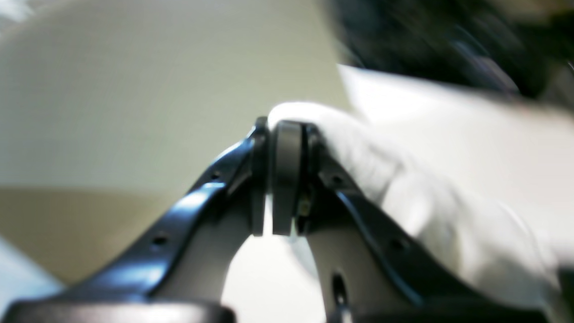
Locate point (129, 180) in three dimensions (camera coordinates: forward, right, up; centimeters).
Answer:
(46.8, -26.9, -3.2)

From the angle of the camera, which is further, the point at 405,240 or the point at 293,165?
the point at 293,165

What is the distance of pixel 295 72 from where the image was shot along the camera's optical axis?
521mm

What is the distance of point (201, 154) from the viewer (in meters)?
0.504

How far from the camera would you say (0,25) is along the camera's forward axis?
12.76 inches

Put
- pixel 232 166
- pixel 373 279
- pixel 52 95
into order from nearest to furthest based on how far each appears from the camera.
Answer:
1. pixel 373 279
2. pixel 232 166
3. pixel 52 95

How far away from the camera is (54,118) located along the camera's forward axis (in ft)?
1.268

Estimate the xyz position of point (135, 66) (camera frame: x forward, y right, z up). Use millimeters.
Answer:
(403, -225, 142)

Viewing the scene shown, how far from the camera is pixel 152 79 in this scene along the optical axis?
1.378 ft

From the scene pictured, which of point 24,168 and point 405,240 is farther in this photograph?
point 24,168

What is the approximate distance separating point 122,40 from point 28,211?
0.306 m

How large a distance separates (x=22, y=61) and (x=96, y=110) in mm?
100

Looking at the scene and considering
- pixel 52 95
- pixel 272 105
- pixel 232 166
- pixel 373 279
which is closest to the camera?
pixel 373 279

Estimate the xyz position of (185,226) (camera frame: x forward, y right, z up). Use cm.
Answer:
(6.6, -2.4, -1.5)

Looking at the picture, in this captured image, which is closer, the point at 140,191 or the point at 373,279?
the point at 373,279

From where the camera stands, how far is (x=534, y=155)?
0.433m

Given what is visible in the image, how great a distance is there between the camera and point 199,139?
1.614 ft

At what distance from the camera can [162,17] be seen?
392 mm

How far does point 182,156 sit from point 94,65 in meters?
0.188

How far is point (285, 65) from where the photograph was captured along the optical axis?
50.8cm

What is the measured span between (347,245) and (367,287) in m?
0.012

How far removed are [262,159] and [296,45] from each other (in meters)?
0.456
